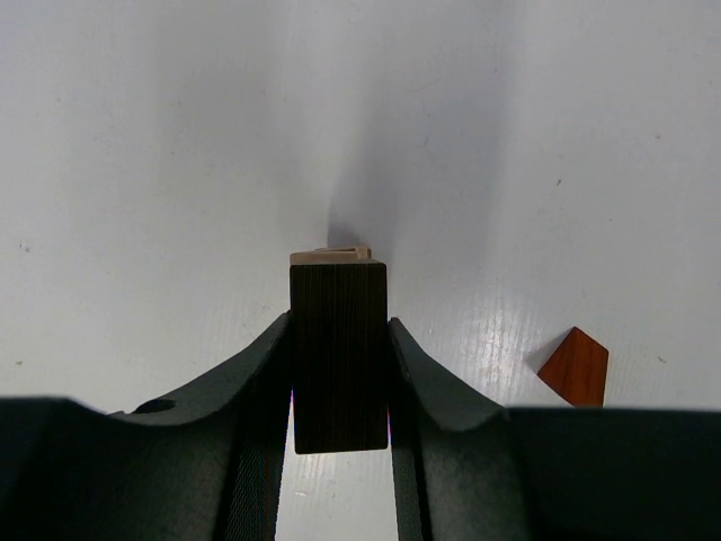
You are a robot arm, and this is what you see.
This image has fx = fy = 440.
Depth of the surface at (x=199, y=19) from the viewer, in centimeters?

~28.6 centimeters

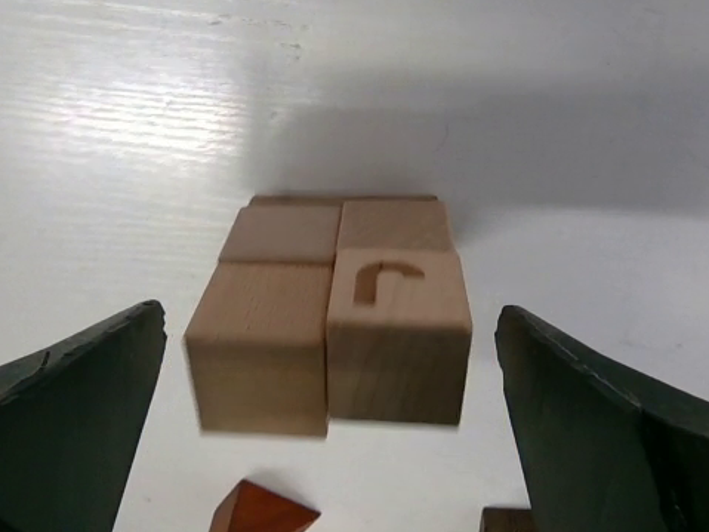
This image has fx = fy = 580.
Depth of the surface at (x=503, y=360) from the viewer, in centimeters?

~14.4 centimeters

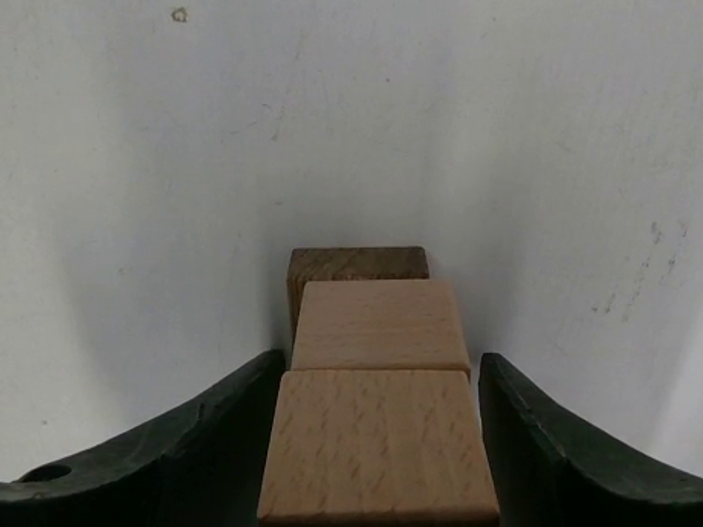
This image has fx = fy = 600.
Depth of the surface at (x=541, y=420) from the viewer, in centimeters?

~9.4 centimeters

